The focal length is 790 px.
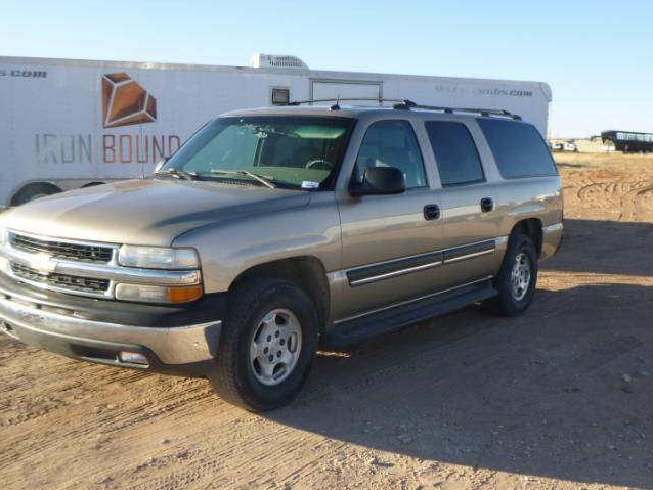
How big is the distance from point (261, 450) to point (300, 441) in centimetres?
26

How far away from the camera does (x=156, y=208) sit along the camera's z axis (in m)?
4.87

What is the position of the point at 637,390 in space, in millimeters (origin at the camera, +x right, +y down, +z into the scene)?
(2197, 1027, 5545)

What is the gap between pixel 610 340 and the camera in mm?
6838

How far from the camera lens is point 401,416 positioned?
5.00 meters

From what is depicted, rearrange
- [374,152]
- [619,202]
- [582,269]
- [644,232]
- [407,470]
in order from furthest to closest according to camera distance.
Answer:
[619,202] > [644,232] > [582,269] > [374,152] > [407,470]

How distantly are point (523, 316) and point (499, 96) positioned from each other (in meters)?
8.64

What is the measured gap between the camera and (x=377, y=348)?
6.52 m

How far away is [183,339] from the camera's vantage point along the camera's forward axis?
14.6 ft

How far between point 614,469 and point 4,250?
3945mm

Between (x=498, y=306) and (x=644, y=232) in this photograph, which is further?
(x=644, y=232)

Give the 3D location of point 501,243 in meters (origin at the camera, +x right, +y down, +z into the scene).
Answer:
(1.64, -0.01, 7.36)

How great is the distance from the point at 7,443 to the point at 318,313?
80.4 inches

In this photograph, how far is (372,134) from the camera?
19.7ft

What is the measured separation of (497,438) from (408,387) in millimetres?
971

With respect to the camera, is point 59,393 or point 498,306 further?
point 498,306

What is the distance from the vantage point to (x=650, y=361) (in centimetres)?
620

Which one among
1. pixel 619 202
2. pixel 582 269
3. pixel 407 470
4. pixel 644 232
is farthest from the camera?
pixel 619 202

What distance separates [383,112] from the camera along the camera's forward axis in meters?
6.18

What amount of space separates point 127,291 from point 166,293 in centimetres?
23

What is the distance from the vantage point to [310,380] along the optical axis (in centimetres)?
569

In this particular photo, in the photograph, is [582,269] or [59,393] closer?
[59,393]

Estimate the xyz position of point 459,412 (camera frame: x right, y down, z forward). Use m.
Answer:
(0.85, 1.08, 5.08)
